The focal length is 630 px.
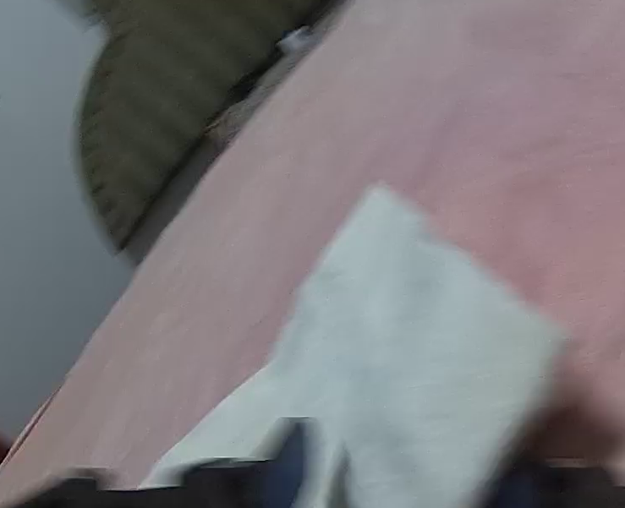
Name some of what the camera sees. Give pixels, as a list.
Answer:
- pants (413, 363)

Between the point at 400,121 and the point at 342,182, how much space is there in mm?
54

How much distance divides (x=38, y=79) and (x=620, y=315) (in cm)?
146.6

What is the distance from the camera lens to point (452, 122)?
1.112 feet

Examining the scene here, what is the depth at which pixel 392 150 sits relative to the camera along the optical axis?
0.38 m

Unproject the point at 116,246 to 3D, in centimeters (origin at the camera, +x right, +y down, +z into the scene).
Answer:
(-47.5, -2.2, 147.8)

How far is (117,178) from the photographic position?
4.663ft

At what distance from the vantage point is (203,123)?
1.39 meters

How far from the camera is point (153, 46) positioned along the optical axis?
1.32 meters

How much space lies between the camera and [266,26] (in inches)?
52.43

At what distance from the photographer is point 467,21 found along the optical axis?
0.41m

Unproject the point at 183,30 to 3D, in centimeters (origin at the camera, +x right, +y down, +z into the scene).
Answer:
(-29.3, -48.9, 131.7)

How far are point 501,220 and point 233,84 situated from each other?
1.21m

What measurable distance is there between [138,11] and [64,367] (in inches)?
36.07

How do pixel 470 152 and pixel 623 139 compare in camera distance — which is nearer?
pixel 623 139

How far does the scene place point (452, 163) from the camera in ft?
1.02
